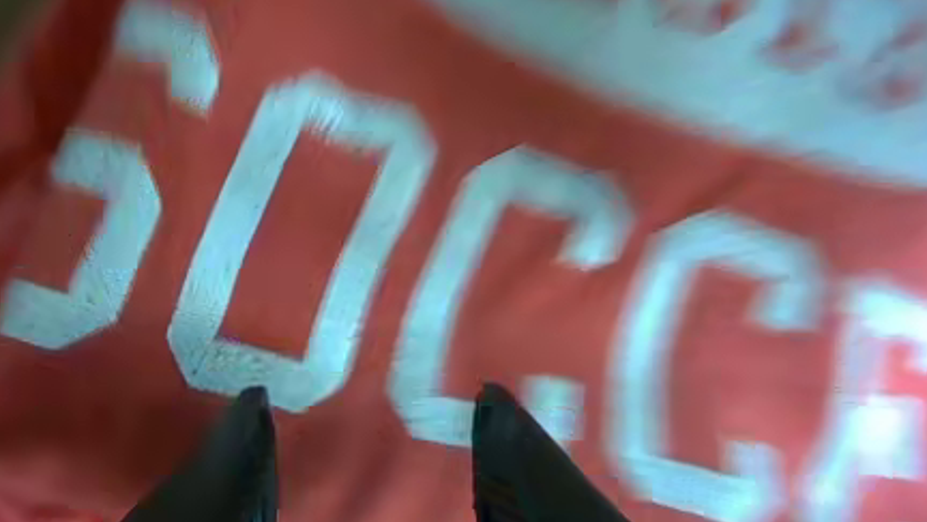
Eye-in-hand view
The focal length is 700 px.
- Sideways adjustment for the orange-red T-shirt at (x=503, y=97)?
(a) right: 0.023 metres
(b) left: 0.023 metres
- a
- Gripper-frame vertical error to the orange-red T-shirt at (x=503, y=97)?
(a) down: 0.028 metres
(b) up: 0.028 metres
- b
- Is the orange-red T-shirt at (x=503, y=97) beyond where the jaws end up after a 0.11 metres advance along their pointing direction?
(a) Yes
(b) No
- b
